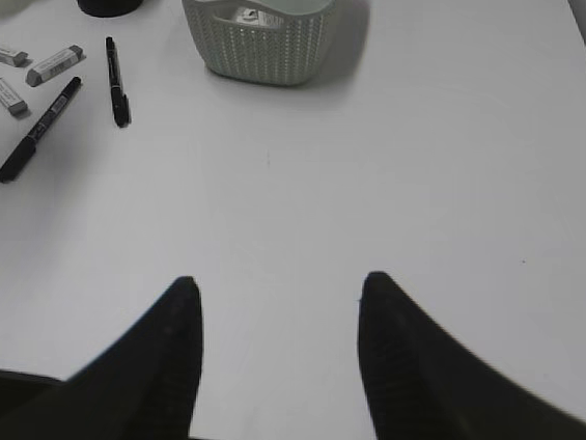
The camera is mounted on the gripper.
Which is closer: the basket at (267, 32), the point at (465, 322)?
I'd say the point at (465, 322).
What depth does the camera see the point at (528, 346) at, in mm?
352 millimetres or so.
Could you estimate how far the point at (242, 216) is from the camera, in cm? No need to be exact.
It's 41 centimetres away.
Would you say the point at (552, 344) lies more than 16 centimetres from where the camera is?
yes
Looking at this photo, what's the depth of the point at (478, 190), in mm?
Estimated at 434 millimetres.
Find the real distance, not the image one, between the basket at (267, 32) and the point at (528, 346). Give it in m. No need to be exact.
Estimated: 0.33 metres.
